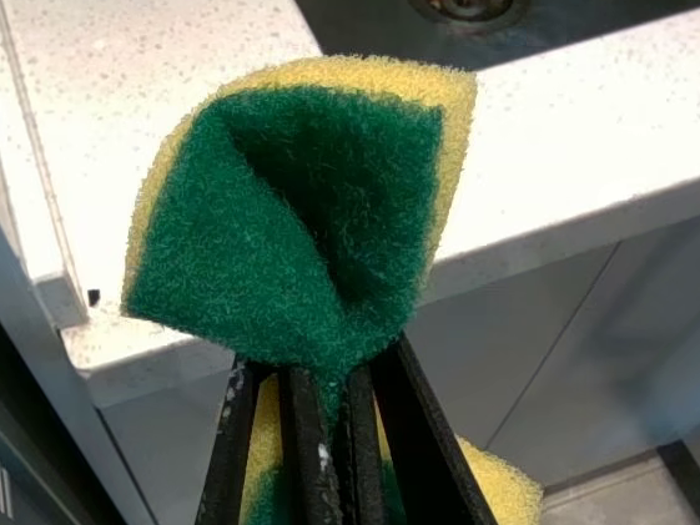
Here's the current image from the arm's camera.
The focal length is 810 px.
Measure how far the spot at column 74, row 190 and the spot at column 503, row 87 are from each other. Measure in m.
0.222
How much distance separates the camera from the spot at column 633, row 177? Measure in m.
0.412
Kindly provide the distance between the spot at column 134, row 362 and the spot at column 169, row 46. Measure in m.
0.183
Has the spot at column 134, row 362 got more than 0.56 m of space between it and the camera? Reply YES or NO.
NO.
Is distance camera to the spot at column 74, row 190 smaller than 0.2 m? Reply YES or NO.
NO.
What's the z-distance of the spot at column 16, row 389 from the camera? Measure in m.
0.354
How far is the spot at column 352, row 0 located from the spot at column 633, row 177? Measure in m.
0.477
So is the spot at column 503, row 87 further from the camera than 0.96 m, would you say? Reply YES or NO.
NO.
